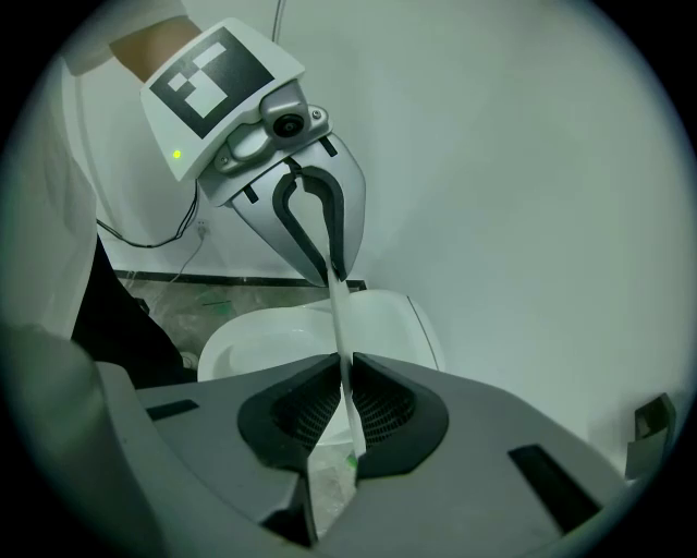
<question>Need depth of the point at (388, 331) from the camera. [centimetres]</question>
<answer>42.6cm</answer>
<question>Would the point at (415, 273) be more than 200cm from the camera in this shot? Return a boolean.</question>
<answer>False</answer>
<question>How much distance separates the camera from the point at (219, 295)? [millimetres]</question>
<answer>757mm</answer>
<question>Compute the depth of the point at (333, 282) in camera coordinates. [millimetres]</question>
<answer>130mm</answer>
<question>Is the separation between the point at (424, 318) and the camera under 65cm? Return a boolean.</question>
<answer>True</answer>
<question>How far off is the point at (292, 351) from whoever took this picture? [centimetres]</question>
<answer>41.5cm</answer>
